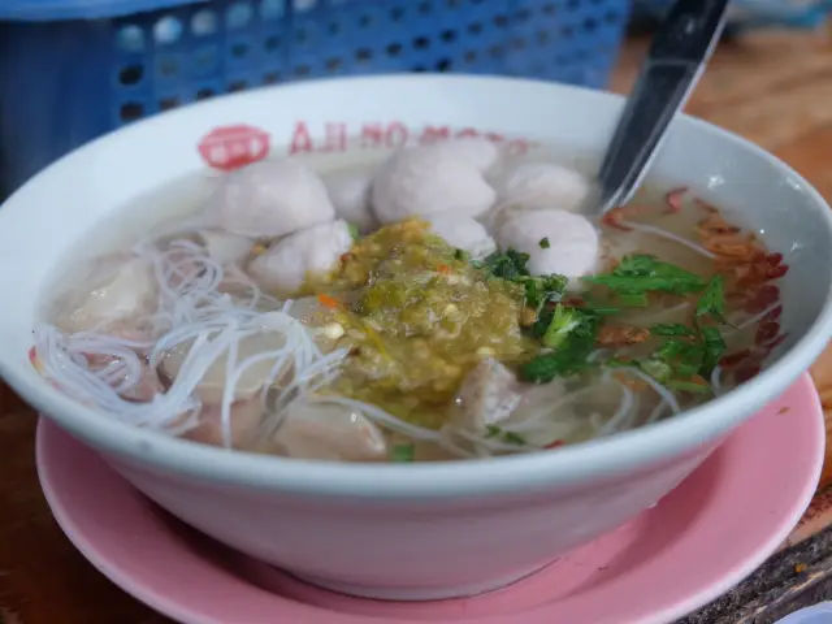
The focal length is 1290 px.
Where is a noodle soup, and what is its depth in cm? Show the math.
Pixel: (416, 311)
Endpoints: (37, 332), (775, 295)
Size in the image = sqrt((775 - 37)**2 + (332 - 295)**2) = 739 px
Real size ~ 15.8 cm
Distance = focal length * real size / size in the image = 1290 * 15.8 / 739 = 27.6 cm
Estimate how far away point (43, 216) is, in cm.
28.2
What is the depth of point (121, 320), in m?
0.28
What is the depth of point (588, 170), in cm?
33.8
